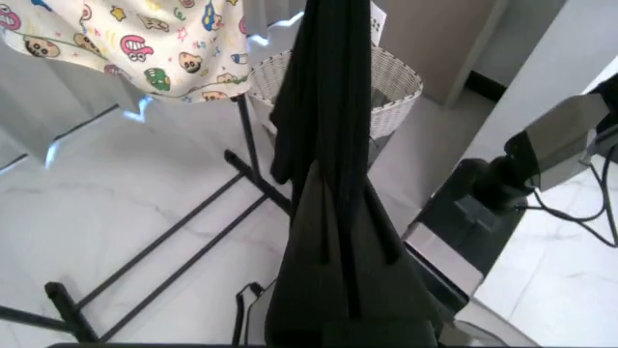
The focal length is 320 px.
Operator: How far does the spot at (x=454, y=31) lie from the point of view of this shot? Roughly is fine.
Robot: Looks like 1.29m.
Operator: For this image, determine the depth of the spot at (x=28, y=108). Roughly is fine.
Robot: Roughly 1.16m.
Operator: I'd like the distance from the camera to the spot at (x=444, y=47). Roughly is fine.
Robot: Roughly 1.35m.
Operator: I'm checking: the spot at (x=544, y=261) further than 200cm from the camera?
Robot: nope
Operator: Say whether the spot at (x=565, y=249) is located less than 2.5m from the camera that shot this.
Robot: yep
